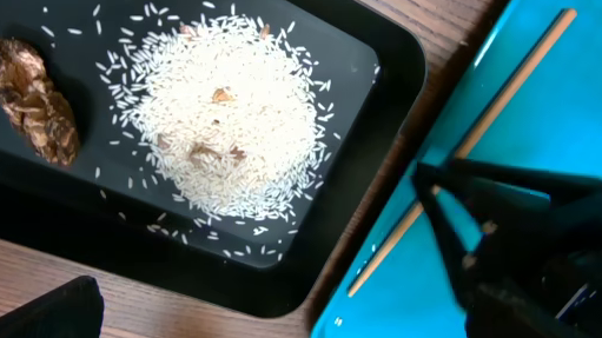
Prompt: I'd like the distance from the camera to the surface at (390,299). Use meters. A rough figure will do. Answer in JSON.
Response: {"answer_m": 0.30}

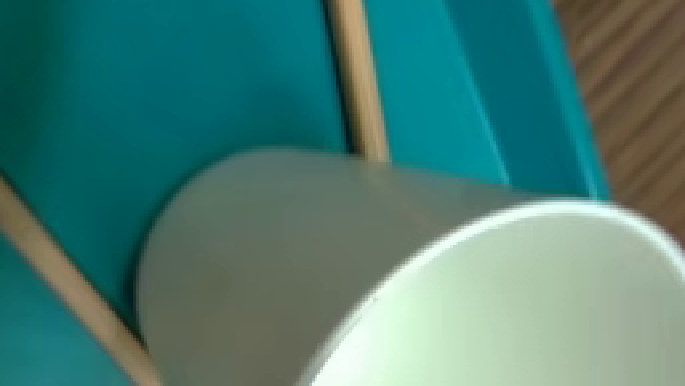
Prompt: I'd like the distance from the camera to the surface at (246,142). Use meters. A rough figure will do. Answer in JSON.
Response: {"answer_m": 0.18}

